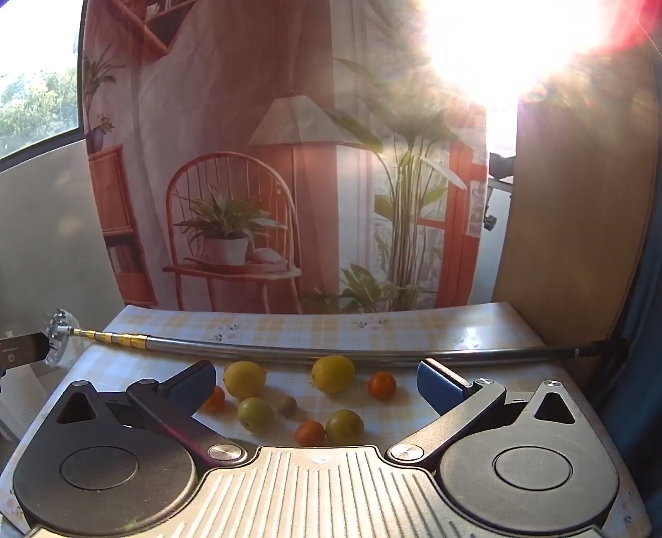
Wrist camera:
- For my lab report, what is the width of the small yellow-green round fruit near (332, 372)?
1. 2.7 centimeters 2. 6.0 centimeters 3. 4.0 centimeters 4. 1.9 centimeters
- 2.
